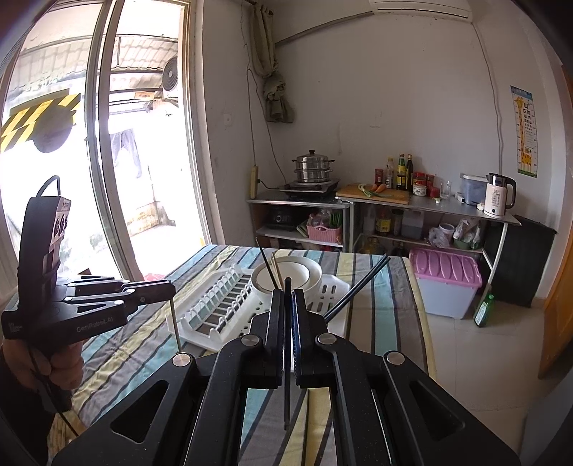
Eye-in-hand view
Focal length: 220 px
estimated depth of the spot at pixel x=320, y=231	140 centimeters
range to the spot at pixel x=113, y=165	80 centimeters
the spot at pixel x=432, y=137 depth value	116 centimeters
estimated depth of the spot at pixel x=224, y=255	75 centimeters
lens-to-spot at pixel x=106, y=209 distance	83 centimeters
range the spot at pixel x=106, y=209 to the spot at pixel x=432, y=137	203 centimeters
